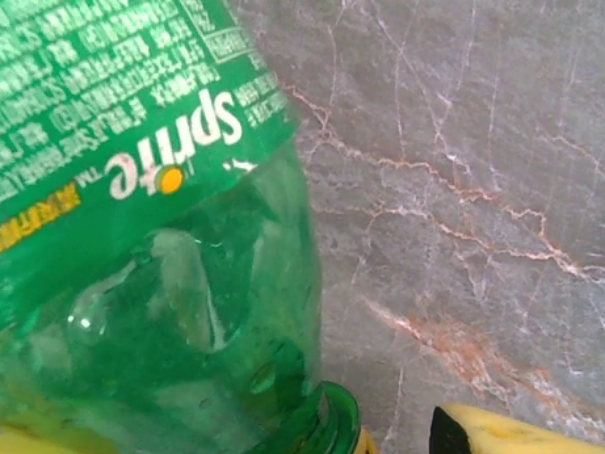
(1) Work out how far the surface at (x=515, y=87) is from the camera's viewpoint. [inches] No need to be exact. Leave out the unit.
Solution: 5
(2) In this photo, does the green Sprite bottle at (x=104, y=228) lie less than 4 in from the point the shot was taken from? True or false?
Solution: true
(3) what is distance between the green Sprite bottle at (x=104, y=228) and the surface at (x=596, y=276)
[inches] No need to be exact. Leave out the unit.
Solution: 4
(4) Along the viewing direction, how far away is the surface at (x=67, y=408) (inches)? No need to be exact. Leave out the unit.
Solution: 2
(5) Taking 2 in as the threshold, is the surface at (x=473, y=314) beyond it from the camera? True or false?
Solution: true
